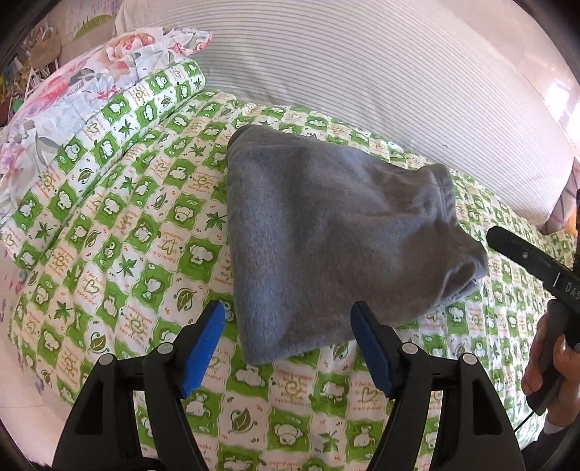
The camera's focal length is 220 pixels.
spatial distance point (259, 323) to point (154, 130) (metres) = 0.322
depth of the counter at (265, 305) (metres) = Counter not found.
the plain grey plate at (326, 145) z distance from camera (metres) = Not in frame.
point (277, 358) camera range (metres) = 0.133
